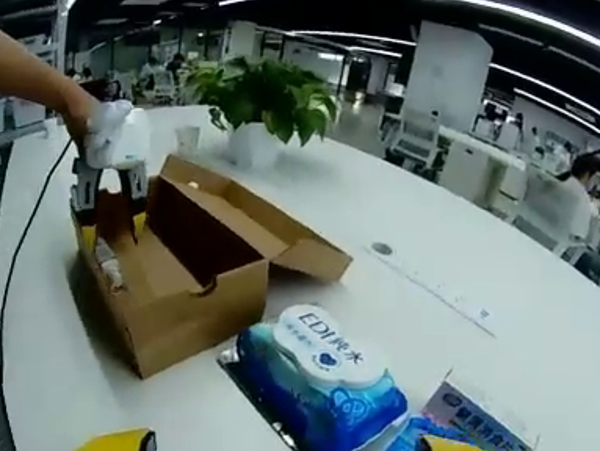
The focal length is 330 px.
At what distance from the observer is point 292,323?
0.288 metres

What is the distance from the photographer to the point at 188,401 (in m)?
0.259

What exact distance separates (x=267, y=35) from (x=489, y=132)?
448.9cm

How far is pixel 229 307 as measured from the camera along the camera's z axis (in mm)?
316

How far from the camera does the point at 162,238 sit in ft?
1.613

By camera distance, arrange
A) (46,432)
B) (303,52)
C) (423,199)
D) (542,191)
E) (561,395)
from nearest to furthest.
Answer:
1. (46,432)
2. (561,395)
3. (423,199)
4. (542,191)
5. (303,52)

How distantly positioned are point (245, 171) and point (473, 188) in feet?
9.075

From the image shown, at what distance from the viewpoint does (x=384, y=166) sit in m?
1.136

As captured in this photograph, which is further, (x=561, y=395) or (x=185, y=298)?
(x=561, y=395)

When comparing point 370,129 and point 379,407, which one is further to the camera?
point 370,129

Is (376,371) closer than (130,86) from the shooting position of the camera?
Yes

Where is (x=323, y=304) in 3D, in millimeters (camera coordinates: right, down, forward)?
(31, 102, 419)

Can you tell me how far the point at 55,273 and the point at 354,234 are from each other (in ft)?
1.688

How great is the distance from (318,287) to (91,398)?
319 millimetres

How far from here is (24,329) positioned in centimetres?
28.0

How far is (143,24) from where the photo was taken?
5194 mm

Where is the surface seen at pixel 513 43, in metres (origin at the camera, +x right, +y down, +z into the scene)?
(3.517, -3.252, 4.090)

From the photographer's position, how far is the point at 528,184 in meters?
1.921

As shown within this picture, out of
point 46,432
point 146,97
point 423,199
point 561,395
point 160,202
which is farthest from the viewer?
point 146,97

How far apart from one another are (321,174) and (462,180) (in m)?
2.567

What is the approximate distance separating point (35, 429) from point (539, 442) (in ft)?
1.772

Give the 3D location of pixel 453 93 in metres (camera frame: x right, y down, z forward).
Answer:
(2.550, -2.323, 4.852)

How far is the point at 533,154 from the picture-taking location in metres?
4.738
